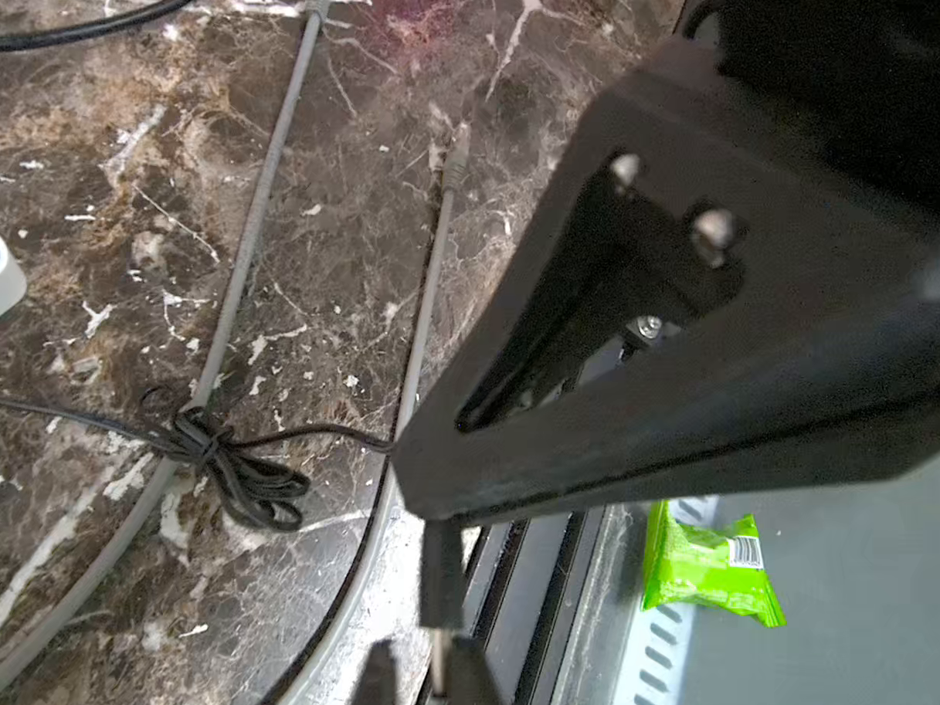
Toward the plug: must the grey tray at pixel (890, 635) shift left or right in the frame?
left
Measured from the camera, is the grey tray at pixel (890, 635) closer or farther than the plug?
farther
